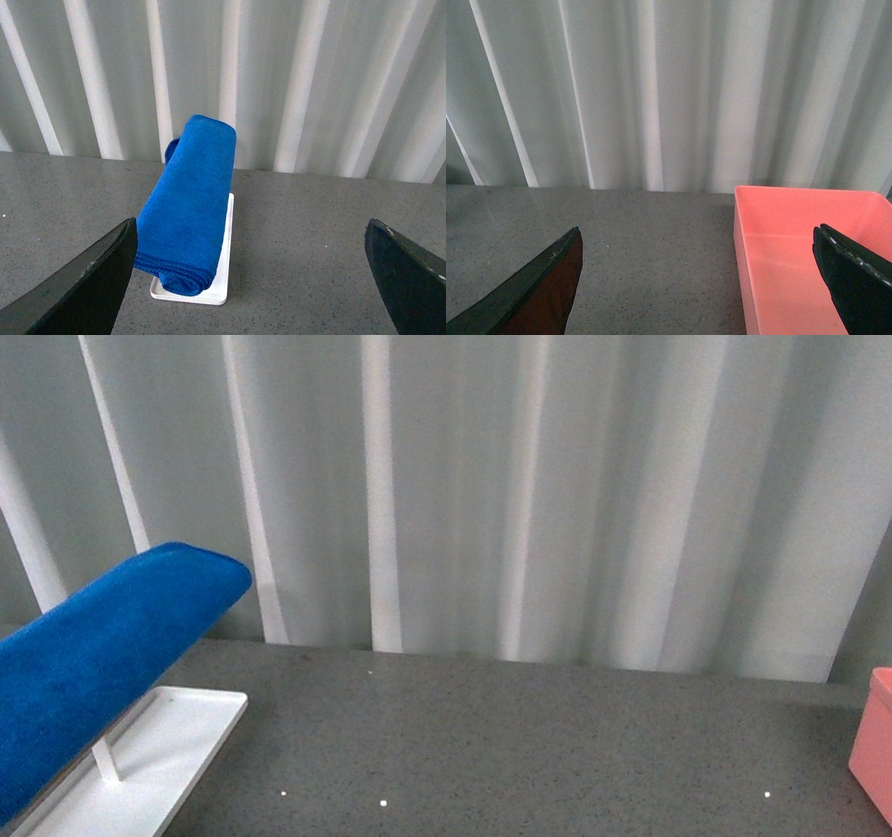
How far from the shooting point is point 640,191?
2.161ft

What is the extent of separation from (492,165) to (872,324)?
0.78m

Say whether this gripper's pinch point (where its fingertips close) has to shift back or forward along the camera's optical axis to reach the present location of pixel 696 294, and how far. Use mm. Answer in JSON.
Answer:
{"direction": "forward", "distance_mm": 309}

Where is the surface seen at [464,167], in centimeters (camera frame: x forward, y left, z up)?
(67.5, 50.3, 0.8)

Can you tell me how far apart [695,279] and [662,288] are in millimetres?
54

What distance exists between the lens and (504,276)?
0.45 metres

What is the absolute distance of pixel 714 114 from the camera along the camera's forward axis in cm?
57.1

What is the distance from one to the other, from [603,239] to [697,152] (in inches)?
10.76

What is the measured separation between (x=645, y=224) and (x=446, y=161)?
0.53 m

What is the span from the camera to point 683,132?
0.59 metres

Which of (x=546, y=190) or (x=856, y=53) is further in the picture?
(x=546, y=190)

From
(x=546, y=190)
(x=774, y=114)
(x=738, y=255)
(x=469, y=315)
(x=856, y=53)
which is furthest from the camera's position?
(x=546, y=190)

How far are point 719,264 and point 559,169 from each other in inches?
17.38

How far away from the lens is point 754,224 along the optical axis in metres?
0.52

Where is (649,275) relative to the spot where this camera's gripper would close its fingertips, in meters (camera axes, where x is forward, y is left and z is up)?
(0.341, 0.040, -0.145)

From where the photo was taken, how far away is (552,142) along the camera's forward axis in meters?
0.64

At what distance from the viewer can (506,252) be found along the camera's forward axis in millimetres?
490

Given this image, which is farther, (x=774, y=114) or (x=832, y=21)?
(x=774, y=114)

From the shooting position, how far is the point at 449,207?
24.03 inches

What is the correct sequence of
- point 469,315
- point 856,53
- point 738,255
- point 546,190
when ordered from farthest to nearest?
point 546,190 > point 856,53 > point 738,255 > point 469,315

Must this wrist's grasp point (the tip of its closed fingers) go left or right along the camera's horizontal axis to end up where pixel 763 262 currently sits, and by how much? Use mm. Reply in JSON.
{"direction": "right", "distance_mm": 149}

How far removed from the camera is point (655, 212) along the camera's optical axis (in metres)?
0.59

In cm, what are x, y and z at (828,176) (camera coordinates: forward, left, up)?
(64.0, -36.9, -1.2)

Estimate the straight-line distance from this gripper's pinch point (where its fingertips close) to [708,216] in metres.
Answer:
0.48

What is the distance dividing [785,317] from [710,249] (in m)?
0.15

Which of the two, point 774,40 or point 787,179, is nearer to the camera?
point 774,40

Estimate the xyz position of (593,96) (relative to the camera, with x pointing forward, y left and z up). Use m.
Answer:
(0.556, 0.151, 0.149)
